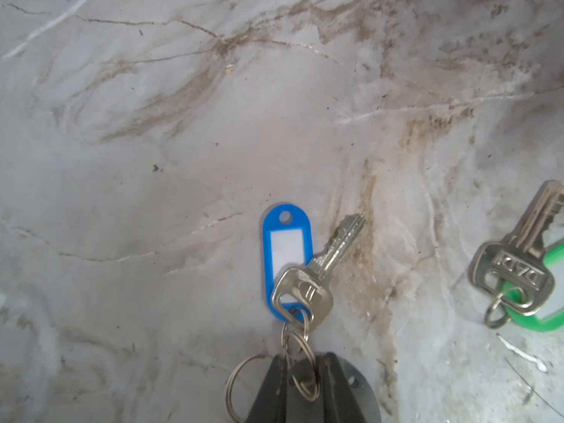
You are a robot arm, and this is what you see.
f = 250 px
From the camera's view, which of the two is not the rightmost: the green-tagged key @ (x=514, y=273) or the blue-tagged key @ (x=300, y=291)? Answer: the blue-tagged key
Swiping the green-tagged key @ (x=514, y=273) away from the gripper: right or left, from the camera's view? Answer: right
